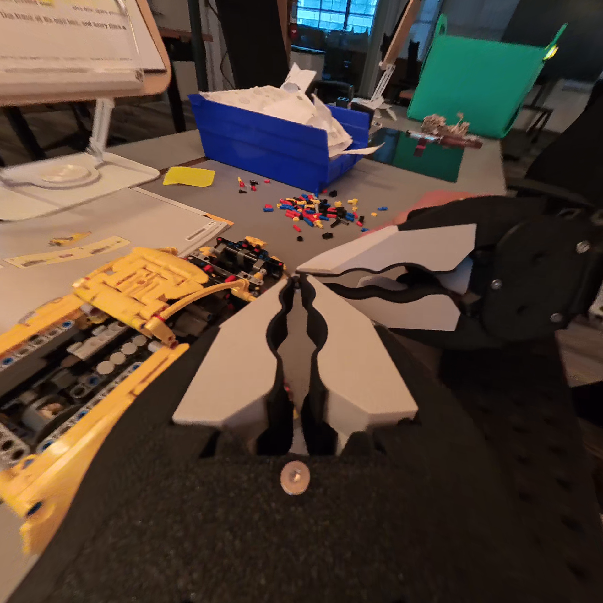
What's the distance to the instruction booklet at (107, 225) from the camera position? Close to 32.1 cm.
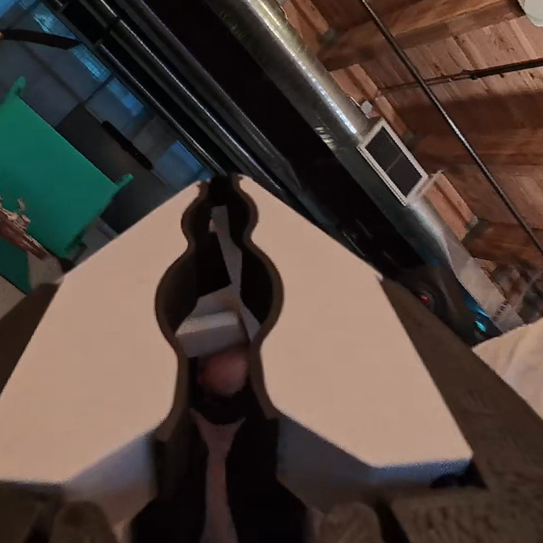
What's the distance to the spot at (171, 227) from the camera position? Close to 10.8 cm.
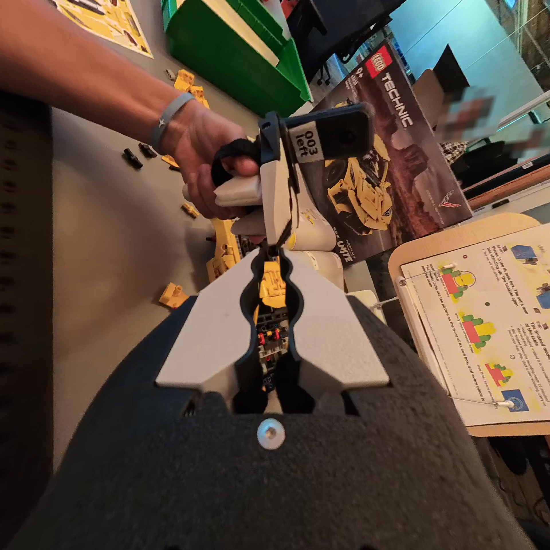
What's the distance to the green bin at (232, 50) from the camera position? Close to 41.3 cm.
